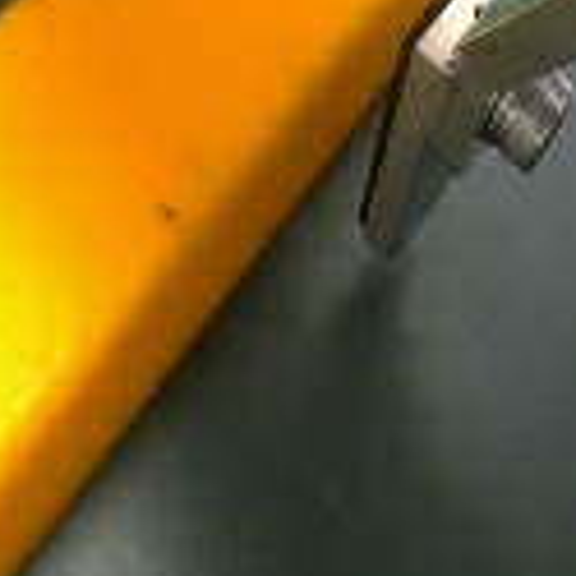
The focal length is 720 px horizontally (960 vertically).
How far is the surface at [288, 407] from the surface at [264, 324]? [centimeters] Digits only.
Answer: 1.3
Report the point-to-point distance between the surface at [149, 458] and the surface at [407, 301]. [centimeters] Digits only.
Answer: 5.5
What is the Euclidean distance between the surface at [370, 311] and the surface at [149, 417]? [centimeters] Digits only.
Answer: 4.5
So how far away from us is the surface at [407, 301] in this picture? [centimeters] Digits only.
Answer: 14.6
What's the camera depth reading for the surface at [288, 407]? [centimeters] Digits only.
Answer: 13.4
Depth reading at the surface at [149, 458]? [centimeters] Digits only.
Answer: 12.6
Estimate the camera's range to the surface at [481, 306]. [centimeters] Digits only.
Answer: 14.8
